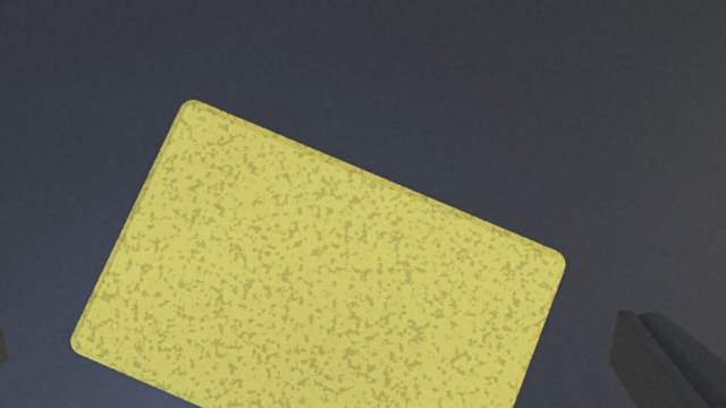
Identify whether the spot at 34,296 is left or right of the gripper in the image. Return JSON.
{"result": "left"}
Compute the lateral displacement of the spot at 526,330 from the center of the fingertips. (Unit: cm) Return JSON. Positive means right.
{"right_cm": 4.6}
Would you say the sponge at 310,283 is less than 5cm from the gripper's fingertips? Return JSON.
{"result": true}
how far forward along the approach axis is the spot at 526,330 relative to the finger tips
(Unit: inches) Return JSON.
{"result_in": 0.9}
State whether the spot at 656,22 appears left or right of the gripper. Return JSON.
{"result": "right"}
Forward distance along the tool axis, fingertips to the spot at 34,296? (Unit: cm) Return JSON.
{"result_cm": 5.0}
